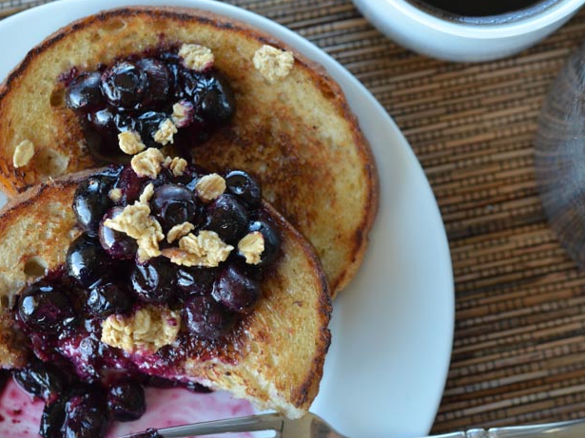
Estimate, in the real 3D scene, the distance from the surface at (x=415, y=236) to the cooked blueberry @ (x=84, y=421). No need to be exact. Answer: Approx. 12 cm.
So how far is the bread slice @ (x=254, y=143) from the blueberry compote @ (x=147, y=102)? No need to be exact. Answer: Approx. 4 cm.
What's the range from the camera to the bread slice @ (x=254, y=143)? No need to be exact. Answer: Approx. 37 cm.
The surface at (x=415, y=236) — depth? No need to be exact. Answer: Approx. 38 cm.
